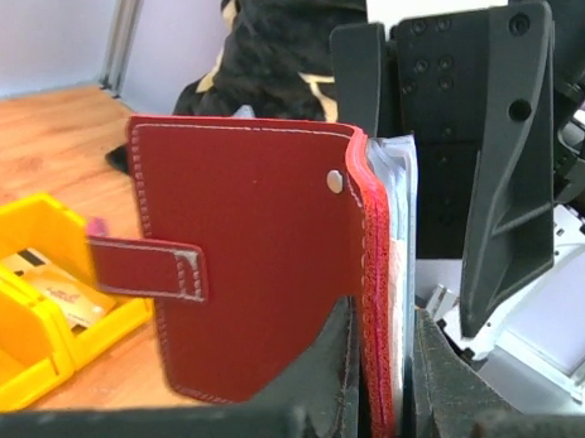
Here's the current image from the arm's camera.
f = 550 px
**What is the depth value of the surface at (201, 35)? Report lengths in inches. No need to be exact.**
39

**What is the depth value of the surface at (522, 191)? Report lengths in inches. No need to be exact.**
8

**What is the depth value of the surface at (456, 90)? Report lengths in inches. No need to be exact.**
8

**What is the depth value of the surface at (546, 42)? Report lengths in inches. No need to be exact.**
7

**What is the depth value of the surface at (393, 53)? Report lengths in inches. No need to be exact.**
9

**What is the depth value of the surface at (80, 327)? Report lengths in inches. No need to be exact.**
24

